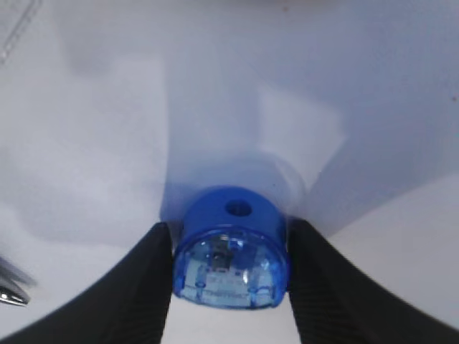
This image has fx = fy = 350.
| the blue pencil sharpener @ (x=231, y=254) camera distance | 10.2 centimetres |
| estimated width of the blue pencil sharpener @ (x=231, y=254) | 3.3 centimetres |
